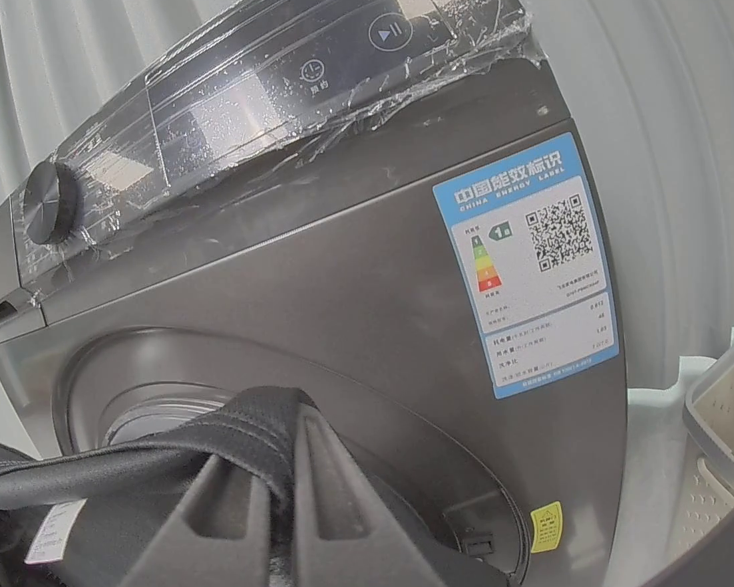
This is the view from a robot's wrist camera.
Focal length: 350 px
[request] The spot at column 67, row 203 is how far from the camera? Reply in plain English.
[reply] It's 163 mm away.
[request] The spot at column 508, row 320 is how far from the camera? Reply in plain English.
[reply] It's 168 mm away.
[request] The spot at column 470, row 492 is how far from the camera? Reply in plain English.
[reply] It's 217 mm away.
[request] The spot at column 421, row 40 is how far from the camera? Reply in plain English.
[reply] It's 121 mm away.
